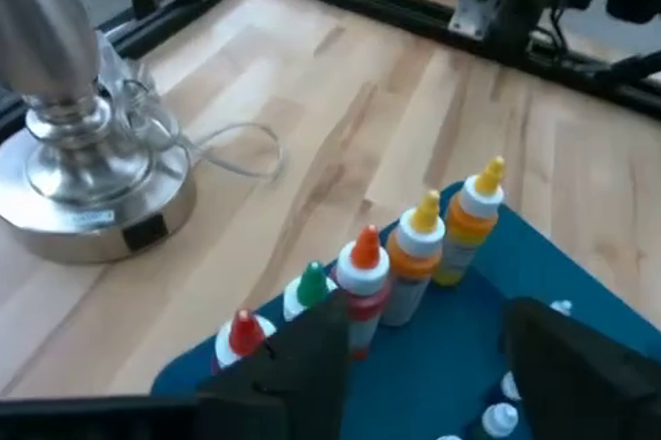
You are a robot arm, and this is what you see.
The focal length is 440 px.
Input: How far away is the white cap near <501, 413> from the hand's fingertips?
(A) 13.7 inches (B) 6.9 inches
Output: (B) 6.9 inches
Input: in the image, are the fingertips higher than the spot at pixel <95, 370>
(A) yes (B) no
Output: (A) yes
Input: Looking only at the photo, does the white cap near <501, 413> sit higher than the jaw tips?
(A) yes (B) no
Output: (B) no
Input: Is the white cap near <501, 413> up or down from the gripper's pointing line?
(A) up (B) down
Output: (B) down
